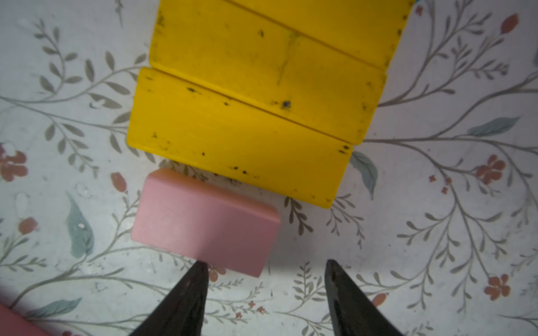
Question: is one of the yellow painted rectangular blocks thinner than 60 mm across
Answer in JSON.
Answer: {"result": true}

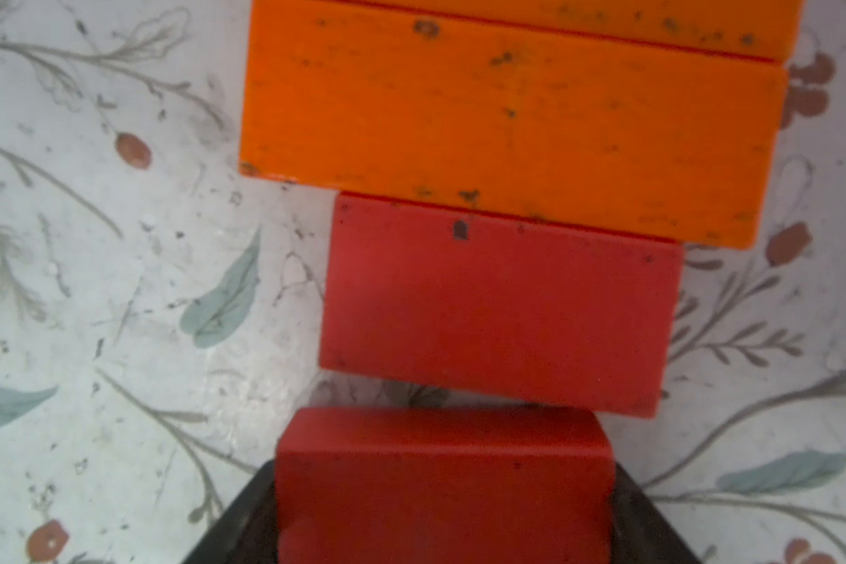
Question: is the larger red block at (497, 308) thinner than 10 mm across
Answer in JSON.
Answer: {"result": false}

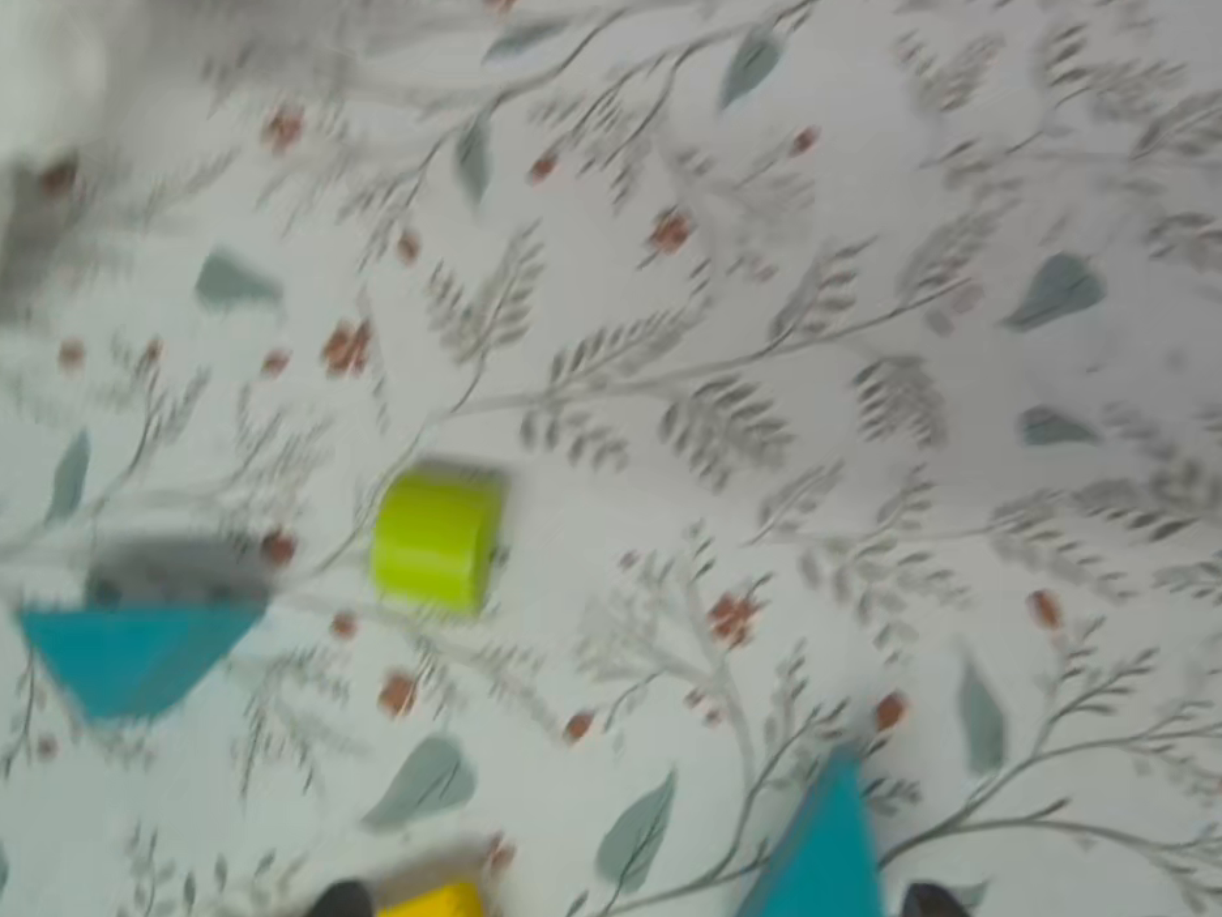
Question: is the lime cylinder thinner than 20 mm across
Answer in JSON.
Answer: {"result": false}

